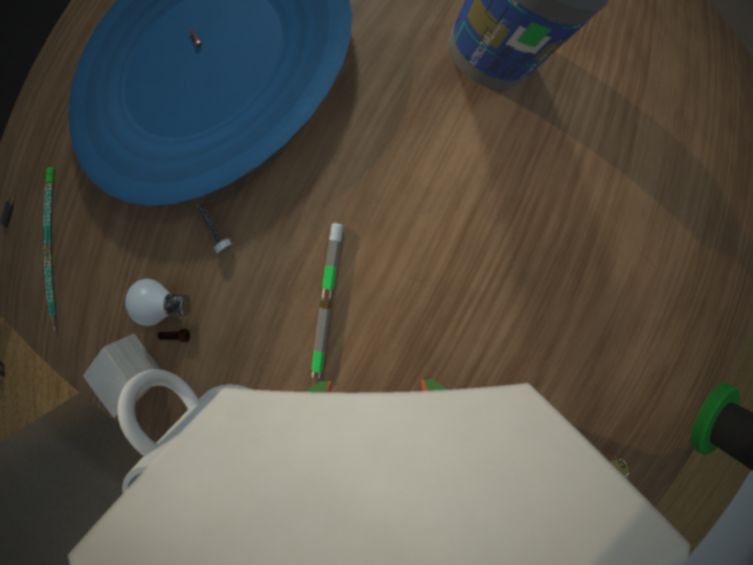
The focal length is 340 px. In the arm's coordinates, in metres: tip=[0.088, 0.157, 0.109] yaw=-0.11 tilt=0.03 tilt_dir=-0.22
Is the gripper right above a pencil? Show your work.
Pencil: pixel (325, 301)
Where the gripper would land: (372, 343)
Offset right in the image ≈ -0.027 m
Offset up in the image ≈ 0.029 m
Image right, in the arm's axes = (cos(yaw), sin(yaw)) = (cos(-0.11), sin(-0.11)) = (0.994, -0.110)
Image up, in the arm's axes = (-sin(yaw), cos(yaw)) = (0.110, 0.994)
Move = offset right * image right + offset up * image up = -0.027 * (0.994, -0.110) + 0.029 * (0.110, 0.994) = (-0.024, 0.032) m
New position = tip + move = (0.088, 0.157) + (-0.024, 0.032) = (0.064, 0.189) m
Distance to move = sqrt((-0.024)^2 + 0.032^2) = 0.040 m
Lined up (within 0.02 m)? 0.040 >= 0.02, so no
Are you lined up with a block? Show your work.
Block: pixel (117, 369)
Where the gripper would land: (372, 343)
Offset right in the image ≈ -0.167 m
Offset up in the image ≈ -0.009 m
Image right, in the arm's axes = (cos(yaw), sin(yaw)) = (cos(-0.11), sin(-0.11)) = (0.994, -0.110)
Image up, in the arm's axes = (-sin(yaw), cos(yaw)) = (0.110, 0.994)
Move = offset right * image right + offset up * image up = -0.167 * (0.994, -0.110) + (-0.009) * (0.110, 0.994) = (-0.167, 0.009) m
New position = tip + move = (0.088, 0.157) + (-0.167, 0.009) = (-0.079, 0.166) m
Distance to move = sqrt((-0.167)^2 + 0.009^2) = 0.167 m
Lined up (within 0.02 m)? 0.167 >= 0.02, so no
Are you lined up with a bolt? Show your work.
Bolt: pixel (214, 231)
Where the gripper would land: (372, 343)
Offset right in the image ≈ -0.097 m
Offset up in the image ≈ 0.074 m
Image right, in the arm's axes = (cos(yaw), sin(yaw)) = (cos(-0.11), sin(-0.11)) = (0.994, -0.110)
Image up, in the arm's axes = (-sin(yaw), cos(yaw)) = (0.110, 0.994)
Move = offset right * image right + offset up * image up = -0.097 * (0.994, -0.110) + 0.074 * (0.110, 0.994) = (-0.088, 0.084) m
New position = tip + move = (0.088, 0.157) + (-0.088, 0.084) = (0.000, 0.241) m
Distance to move = sqrt((-0.088)^2 + 0.084^2) = 0.122 m
Lined up (within 0.02 m)? 0.122 >= 0.02, so no
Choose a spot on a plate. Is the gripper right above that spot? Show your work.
Plate: pixel (202, 97)
Where the gripper would land: (372, 343)
Offset right in the image ≈ -0.112 m
Offset up in the image ≈ 0.168 m
Image right, in the arm's axes = (cos(yaw), sin(yaw)) = (cos(-0.11), sin(-0.11)) = (0.994, -0.110)
Image up, in the arm's axes = (-sin(yaw), cos(yaw)) = (0.110, 0.994)
Move = offset right * image right + offset up * image up = -0.112 * (0.994, -0.110) + 0.168 * (0.110, 0.994) = (-0.093, 0.179) m
New position = tip + move = (0.088, 0.157) + (-0.093, 0.179) = (-0.005, 0.336) m
Distance to move = sqrt((-0.093)^2 + 0.179^2) = 0.202 m
Lined up (within 0.02 m)? 0.202 >= 0.02, so no
